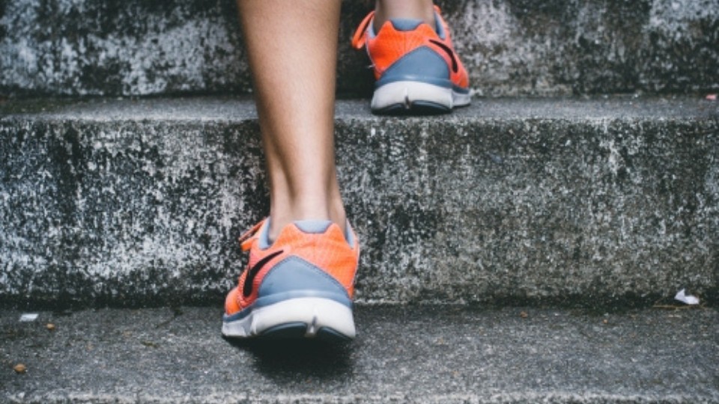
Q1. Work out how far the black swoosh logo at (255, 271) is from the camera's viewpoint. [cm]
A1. It's about 88.2 cm away.

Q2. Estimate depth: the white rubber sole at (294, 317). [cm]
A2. About 83.5 cm.

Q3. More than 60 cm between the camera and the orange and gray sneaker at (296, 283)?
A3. Yep.

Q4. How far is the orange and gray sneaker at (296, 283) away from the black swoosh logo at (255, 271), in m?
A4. Roughly 0.049 m in a straight line.

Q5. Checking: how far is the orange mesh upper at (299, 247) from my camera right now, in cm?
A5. Around 87.0 cm.

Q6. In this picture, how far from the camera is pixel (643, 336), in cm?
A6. It's roughly 93.4 cm from the lens.

